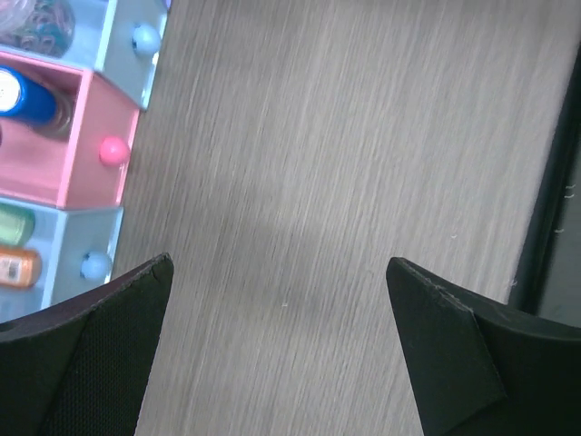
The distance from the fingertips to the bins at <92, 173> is 13.8cm.
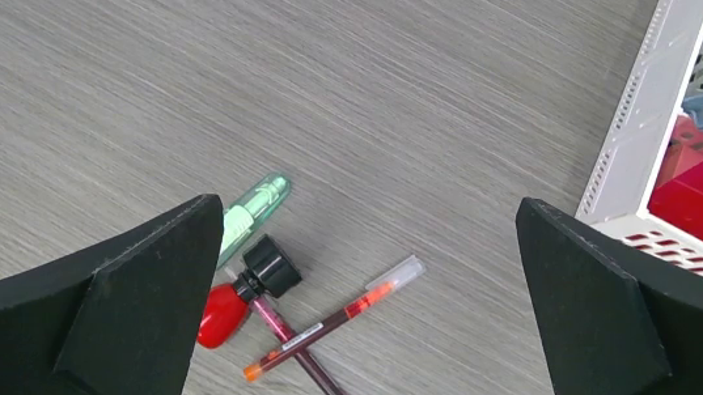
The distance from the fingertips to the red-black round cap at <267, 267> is 20.2cm.
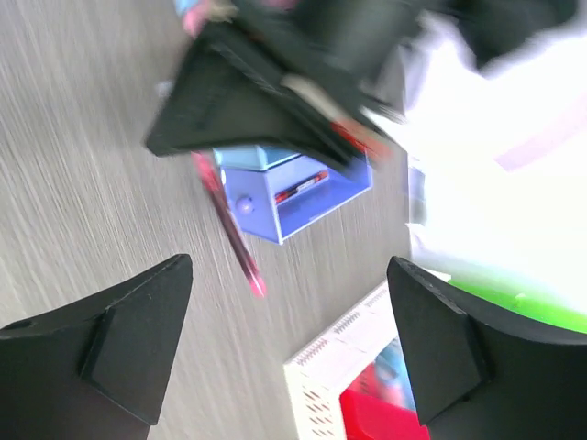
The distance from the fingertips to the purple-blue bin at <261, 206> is 20.5cm.
